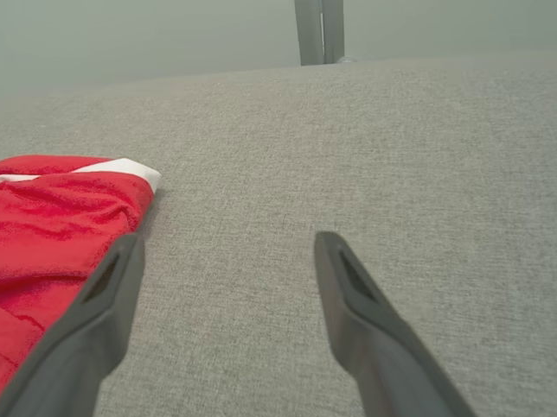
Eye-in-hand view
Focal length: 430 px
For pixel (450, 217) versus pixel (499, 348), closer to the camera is pixel (499, 348).
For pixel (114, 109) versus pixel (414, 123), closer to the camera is pixel (414, 123).
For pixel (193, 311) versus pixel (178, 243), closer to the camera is pixel (193, 311).
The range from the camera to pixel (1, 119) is 0.400 m.
